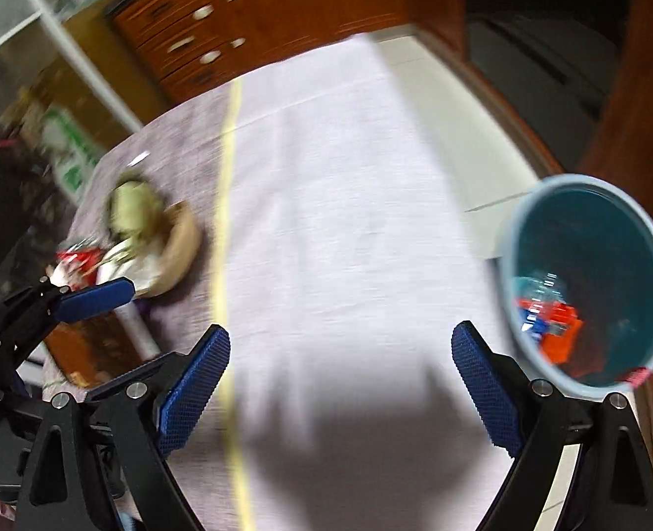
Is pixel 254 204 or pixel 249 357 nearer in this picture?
pixel 249 357

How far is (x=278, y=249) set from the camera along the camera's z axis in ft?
0.82

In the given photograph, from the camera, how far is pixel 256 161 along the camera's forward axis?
30.4 cm

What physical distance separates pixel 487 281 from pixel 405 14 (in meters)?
1.46

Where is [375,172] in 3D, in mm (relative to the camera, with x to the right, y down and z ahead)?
(42, -80, 253)

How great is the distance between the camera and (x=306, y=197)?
26.3 centimetres

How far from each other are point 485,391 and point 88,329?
272 mm

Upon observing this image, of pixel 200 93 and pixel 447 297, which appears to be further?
pixel 200 93

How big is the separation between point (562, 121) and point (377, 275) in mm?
657

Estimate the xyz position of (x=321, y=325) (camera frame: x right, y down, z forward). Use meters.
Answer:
(-0.004, 0.043, 0.213)

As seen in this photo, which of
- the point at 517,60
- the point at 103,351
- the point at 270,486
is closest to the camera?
the point at 270,486

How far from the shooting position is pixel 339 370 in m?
0.20

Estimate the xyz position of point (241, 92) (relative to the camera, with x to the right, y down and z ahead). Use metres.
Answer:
(-0.130, -0.253, 0.386)

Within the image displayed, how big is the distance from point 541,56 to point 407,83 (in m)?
0.63

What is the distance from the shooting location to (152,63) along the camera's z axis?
1008mm

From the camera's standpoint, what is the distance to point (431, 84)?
957 millimetres

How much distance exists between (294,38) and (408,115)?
1.23m

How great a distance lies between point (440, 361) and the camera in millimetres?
180

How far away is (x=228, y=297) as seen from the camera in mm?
246

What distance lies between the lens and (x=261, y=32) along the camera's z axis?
1034 millimetres

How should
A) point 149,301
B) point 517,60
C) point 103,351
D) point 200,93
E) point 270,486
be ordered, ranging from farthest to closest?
point 200,93 → point 517,60 → point 149,301 → point 103,351 → point 270,486

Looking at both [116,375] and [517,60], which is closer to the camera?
[116,375]

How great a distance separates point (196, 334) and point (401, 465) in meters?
0.19
